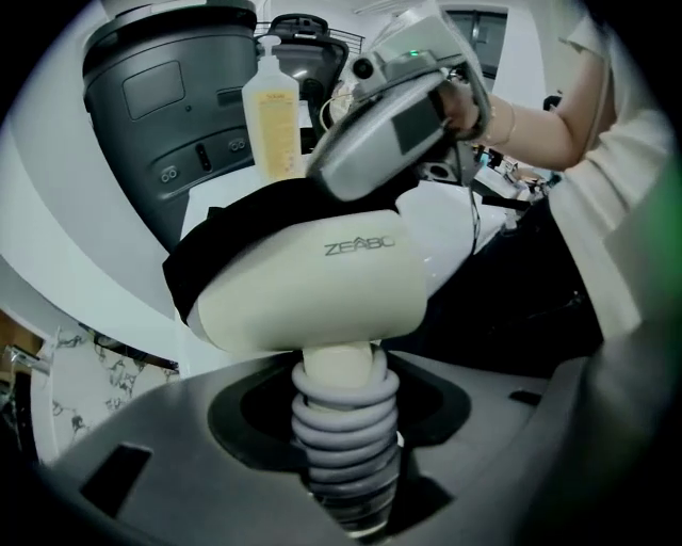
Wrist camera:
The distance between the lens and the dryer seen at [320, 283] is 8 cm.
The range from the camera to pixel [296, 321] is 8 cm.
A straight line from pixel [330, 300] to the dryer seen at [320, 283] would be 1 cm long.
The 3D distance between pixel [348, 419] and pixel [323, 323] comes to 5 cm.
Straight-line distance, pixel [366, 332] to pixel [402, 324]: 2 cm.
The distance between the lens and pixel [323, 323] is 8 cm.
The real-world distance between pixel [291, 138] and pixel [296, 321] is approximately 37 cm.
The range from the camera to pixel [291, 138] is 27 cm.
